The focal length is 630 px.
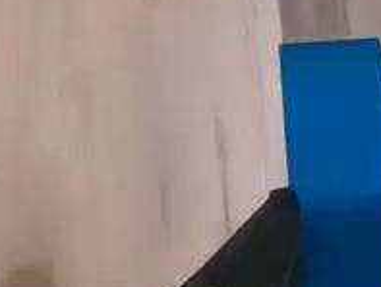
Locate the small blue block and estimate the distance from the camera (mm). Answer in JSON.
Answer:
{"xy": [339, 171], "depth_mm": 100}

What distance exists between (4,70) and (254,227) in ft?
0.311

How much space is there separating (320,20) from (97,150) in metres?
0.061

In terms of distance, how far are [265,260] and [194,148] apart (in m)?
0.072

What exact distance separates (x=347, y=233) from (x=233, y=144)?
5.3 centimetres

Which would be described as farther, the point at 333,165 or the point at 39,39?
the point at 39,39

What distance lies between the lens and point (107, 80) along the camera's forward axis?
15.6 centimetres

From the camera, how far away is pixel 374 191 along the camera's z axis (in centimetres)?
9.8

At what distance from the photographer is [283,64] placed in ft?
0.347

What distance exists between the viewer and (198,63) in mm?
153

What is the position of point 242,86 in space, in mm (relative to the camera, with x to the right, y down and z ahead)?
(13, -14, 149)

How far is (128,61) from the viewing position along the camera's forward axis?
156 millimetres

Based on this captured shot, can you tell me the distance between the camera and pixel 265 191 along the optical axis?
144 mm

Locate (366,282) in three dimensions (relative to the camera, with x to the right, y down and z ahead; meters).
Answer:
(0.028, 0.022, 0.096)

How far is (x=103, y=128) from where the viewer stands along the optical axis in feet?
0.504

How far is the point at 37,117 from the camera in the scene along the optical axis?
0.516ft
